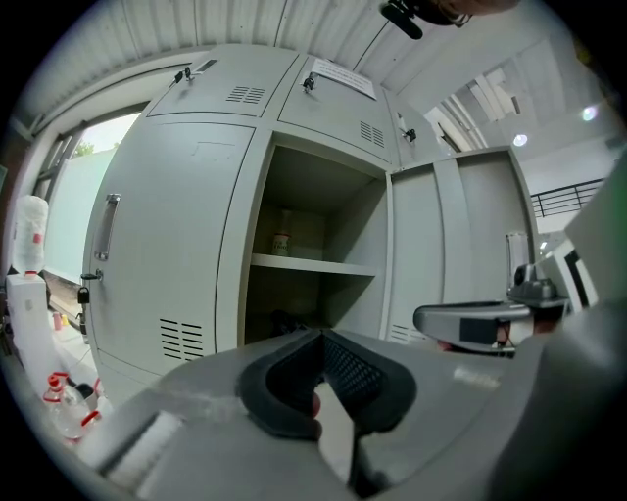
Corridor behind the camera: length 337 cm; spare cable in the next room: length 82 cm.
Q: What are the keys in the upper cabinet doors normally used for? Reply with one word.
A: Locking
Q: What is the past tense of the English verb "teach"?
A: The past tense of "teach" is "taught".
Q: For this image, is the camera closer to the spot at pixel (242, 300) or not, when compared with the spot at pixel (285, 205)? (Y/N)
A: Y
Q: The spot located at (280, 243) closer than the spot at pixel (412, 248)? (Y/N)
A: N
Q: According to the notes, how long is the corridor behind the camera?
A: The corridor behind the camera is 337 cm long.
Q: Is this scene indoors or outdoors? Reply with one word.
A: Indoors
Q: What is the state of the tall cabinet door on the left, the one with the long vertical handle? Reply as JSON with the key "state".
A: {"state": "shut"}
